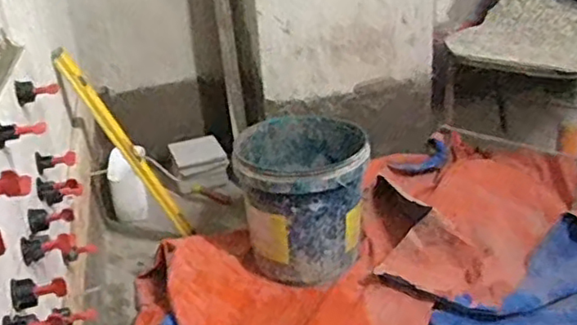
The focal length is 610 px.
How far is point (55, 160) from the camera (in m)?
0.824
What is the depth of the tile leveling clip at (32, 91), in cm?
79.6
